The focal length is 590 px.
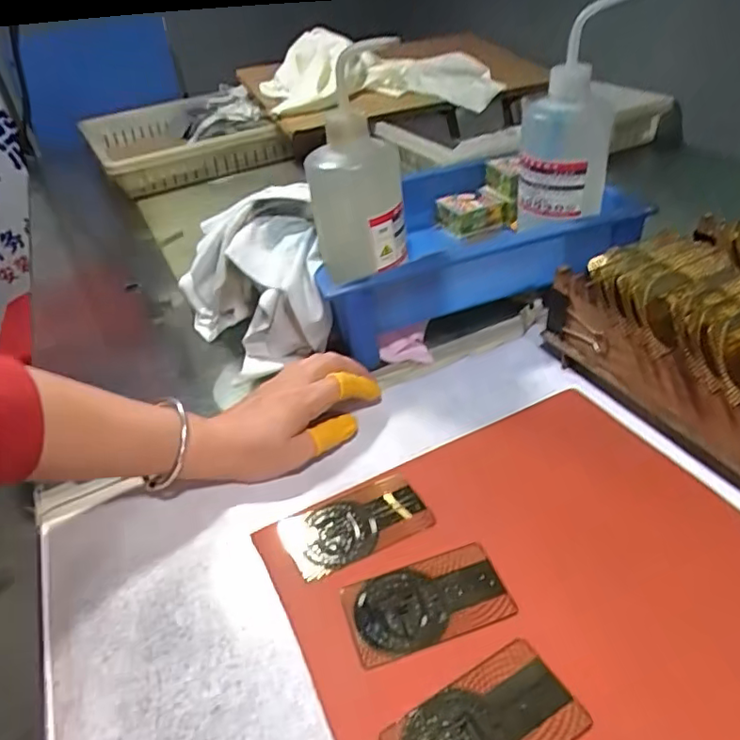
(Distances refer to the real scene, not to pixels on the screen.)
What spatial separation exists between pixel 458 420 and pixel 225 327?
0.892ft

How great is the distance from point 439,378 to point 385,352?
0.186 ft

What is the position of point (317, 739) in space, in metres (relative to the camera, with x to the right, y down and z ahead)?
(-0.025, 0.174, 0.276)

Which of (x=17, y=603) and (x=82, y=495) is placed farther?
(x=17, y=603)

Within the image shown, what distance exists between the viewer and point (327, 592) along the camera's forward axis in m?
0.332

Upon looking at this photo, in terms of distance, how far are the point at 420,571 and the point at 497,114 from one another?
2.808 feet

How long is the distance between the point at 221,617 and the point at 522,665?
165 millimetres

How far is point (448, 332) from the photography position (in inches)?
21.00

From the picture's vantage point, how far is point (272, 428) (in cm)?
40.6

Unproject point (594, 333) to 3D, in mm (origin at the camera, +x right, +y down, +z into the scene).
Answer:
(165, -27, 431)

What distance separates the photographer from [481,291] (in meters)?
0.509

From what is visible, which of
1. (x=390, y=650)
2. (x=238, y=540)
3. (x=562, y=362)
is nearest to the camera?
(x=390, y=650)

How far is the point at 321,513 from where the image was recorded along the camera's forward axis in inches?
14.83

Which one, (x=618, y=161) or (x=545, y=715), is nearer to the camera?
(x=545, y=715)

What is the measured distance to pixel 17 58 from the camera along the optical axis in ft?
4.886

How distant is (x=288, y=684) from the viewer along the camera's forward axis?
298 millimetres

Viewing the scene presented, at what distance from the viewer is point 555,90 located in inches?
18.61

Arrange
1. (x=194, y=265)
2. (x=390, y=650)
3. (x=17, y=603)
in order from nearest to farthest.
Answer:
(x=390, y=650), (x=194, y=265), (x=17, y=603)

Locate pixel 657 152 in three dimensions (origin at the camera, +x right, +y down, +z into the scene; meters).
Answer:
(0.428, -0.323, 0.874)

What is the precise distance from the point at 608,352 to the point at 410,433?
0.159 meters

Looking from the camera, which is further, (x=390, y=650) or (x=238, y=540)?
(x=238, y=540)

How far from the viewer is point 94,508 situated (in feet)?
1.364

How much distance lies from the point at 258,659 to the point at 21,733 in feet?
3.452
